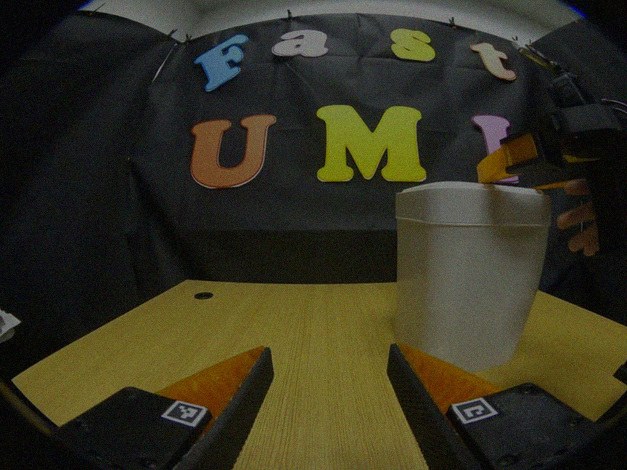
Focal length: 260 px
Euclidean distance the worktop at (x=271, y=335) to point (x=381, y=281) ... 406 mm
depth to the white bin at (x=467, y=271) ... 239 mm
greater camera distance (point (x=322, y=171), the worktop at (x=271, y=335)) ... point (x=322, y=171)
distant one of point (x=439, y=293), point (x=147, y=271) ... point (x=147, y=271)
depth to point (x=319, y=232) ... 716 mm
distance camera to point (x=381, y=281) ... 722 mm
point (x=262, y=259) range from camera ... 736 mm
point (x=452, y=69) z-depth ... 669 mm
